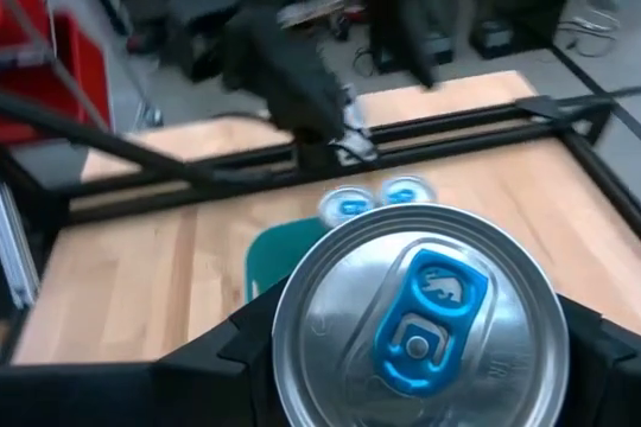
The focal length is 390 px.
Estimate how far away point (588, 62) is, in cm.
216.1
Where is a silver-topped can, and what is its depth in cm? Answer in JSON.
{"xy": [423, 338], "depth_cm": 7.3}
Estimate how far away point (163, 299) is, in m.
0.456
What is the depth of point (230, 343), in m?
0.063
